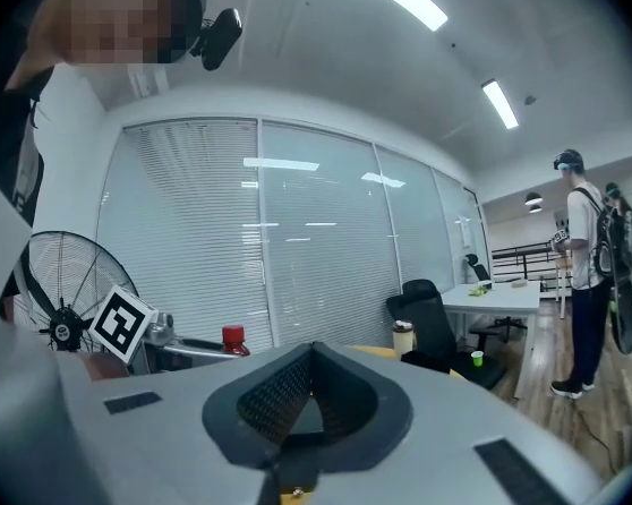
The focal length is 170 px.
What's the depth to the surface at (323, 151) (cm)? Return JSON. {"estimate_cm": 127.3}
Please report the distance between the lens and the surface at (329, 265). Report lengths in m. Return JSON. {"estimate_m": 1.133}
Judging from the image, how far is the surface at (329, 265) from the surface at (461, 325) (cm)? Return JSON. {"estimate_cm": 202.9}
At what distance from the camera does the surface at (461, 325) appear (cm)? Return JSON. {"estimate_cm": 168.9}
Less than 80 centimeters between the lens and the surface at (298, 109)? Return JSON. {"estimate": false}
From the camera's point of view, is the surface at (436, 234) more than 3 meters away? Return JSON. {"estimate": false}
